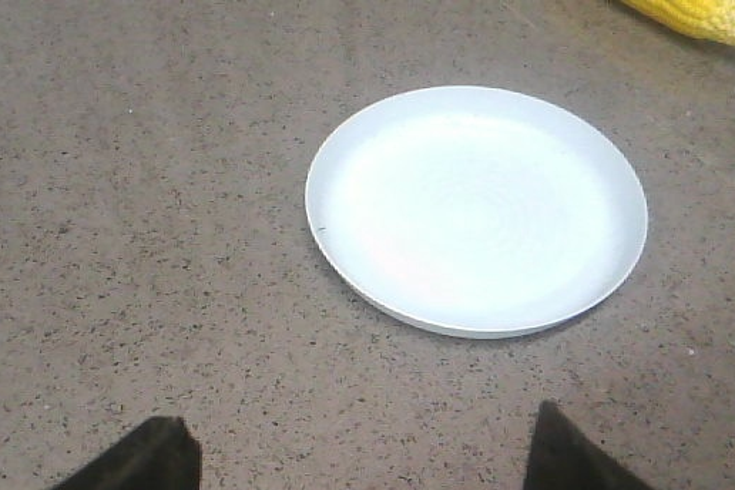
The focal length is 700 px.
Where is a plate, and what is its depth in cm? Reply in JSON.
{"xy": [470, 207], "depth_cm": 39.5}
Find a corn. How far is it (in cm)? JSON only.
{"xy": [727, 22], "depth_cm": 46.4}
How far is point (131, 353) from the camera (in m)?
0.340
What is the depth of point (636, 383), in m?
0.333
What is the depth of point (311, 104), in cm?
45.3
